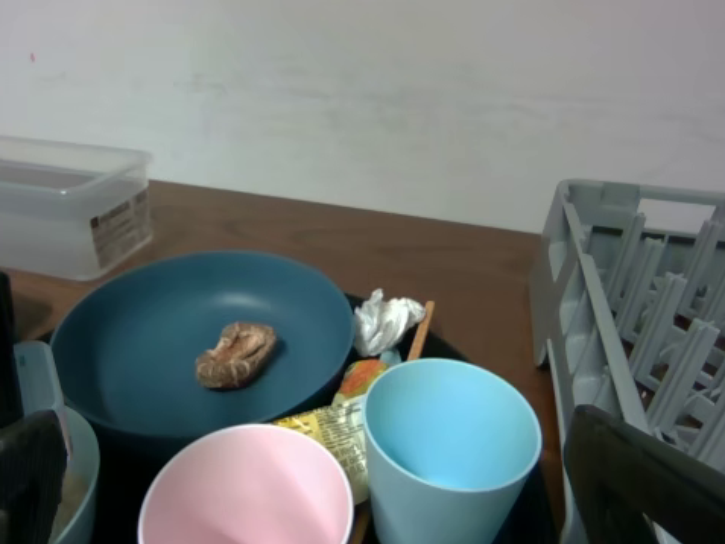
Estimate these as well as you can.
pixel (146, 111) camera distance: 26.3 inches
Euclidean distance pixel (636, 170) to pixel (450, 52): 9.1 inches
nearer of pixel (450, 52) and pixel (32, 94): Pixel (450, 52)
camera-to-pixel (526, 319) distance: 17.7 inches
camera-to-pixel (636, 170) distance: 21.5 inches
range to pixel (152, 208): 24.4 inches
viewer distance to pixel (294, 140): 24.8 inches
